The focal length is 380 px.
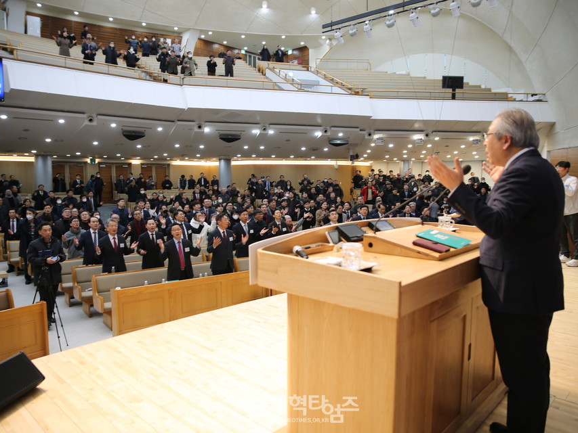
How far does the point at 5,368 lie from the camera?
248 cm

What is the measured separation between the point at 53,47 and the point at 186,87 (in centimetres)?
558

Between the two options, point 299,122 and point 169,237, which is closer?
point 169,237

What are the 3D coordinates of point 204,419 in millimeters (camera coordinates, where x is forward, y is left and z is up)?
(2248, 504, -1208)

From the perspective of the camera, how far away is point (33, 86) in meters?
9.07

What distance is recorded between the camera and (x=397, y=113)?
13.7 meters

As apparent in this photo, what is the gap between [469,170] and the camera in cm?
155

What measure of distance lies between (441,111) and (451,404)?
1390cm

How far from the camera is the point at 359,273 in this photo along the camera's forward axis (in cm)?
127

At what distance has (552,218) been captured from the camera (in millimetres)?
1437

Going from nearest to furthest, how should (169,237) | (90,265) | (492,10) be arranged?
(90,265) < (169,237) < (492,10)

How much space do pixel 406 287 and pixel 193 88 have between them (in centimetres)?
1155

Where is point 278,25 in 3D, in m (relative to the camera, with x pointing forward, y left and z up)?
(20.20, 0.58, 10.23)

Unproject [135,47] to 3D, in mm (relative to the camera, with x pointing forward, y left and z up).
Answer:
(15074, 6146, 6782)

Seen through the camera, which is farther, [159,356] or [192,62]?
[192,62]

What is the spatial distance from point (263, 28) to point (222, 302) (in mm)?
18893

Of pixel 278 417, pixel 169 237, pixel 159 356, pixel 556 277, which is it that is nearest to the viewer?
pixel 556 277

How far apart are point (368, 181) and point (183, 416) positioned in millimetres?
13053

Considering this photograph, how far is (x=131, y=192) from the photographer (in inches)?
600

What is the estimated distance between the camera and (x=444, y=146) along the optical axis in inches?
708

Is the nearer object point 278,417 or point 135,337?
point 278,417

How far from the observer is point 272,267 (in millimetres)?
1543

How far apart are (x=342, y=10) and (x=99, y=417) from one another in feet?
68.6
